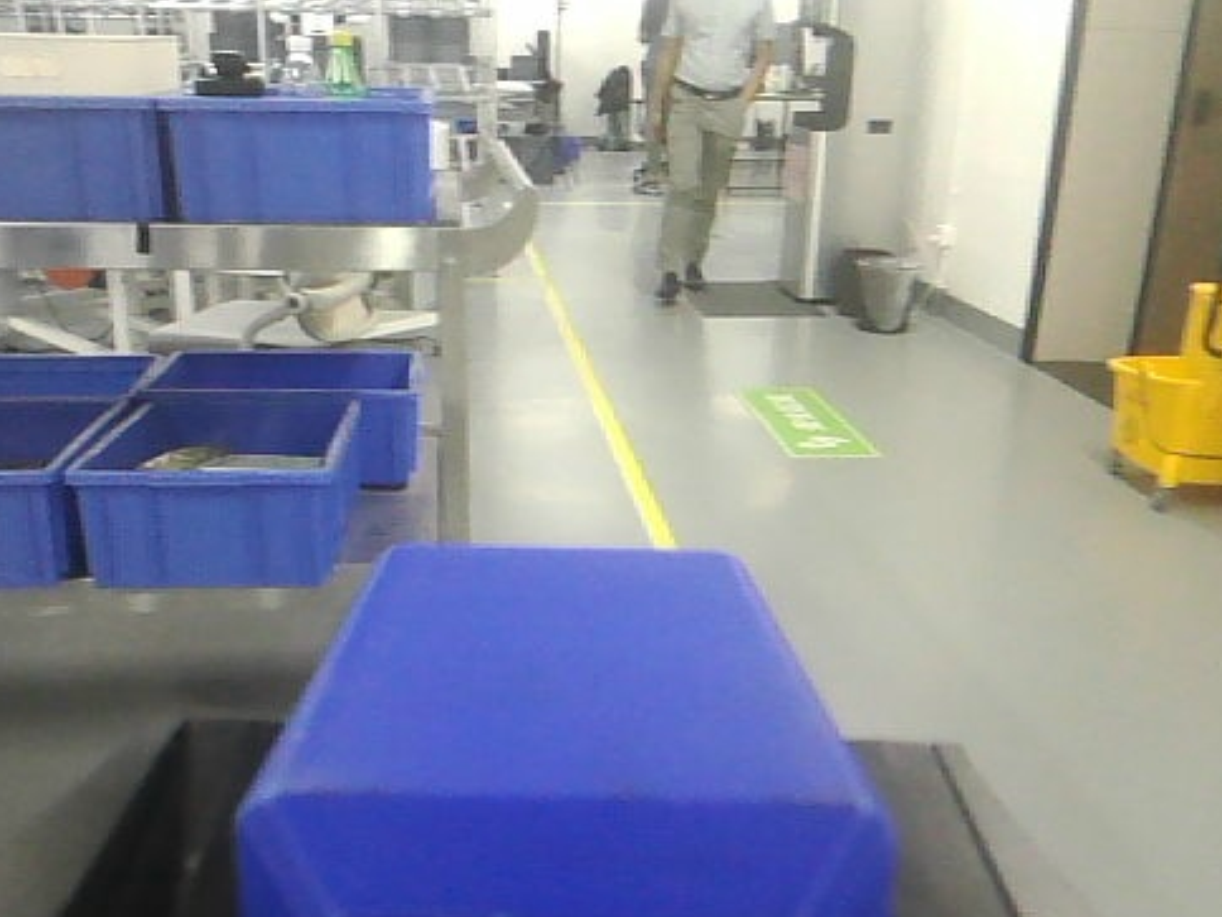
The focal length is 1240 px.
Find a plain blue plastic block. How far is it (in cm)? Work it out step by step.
Pixel: (566, 842)
Edge pixels: (239, 869), (891, 886)
Span in pixels = √((891 - 239)² + (886 - 869)²) = 652 px
Physical span ≈ 4.1 cm
Depth = focal length × physical span / span in pixels = 1240 × 4.1 / 652 = 7.8 cm
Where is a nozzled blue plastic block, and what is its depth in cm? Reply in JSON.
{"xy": [377, 372], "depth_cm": 227.9}
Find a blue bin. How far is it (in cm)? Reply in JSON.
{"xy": [162, 526], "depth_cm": 165.8}
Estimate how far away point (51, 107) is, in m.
1.557
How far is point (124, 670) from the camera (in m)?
2.304
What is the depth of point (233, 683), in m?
2.264
